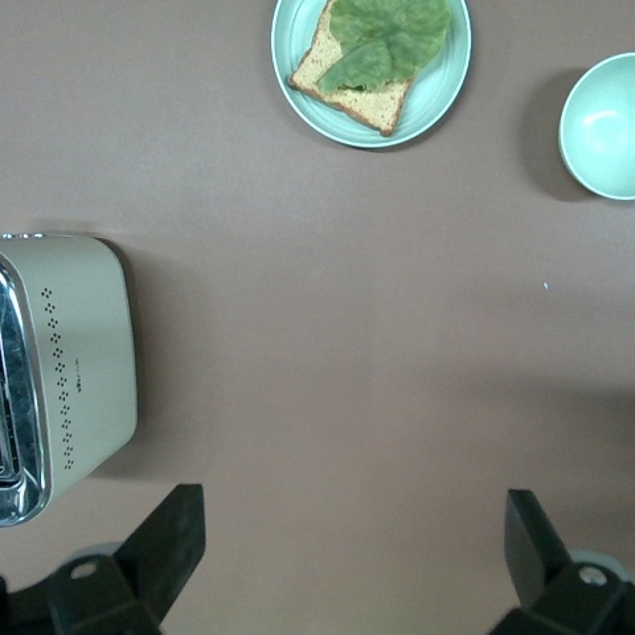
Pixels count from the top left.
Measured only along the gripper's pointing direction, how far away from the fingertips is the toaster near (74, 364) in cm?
Around 30.4 cm.
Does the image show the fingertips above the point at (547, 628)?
Yes.
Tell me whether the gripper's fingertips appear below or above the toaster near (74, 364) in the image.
Below.
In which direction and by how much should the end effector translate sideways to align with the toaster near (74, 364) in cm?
Left 27.8 cm.
